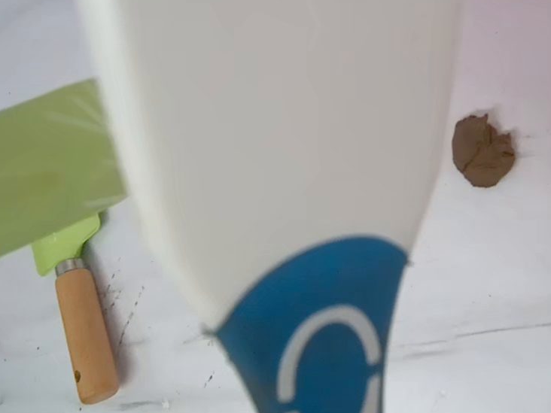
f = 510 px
* **the spot at pixel 77,354 depth estimate:** 12.8 inches
* **the spot at pixel 506,206 observed depth:** 8.1 inches
* **true distance the spot at pixel 122,337 to the spot at pixel 506,206:** 9.9 inches
* **farther item, the spot at pixel 169,319 vs the spot at pixel 497,375:** the spot at pixel 169,319
* **more distant of the spot at pixel 527,54 / the spot at pixel 122,337:** the spot at pixel 122,337
* **range to the spot at pixel 549,251:** 7.7 inches
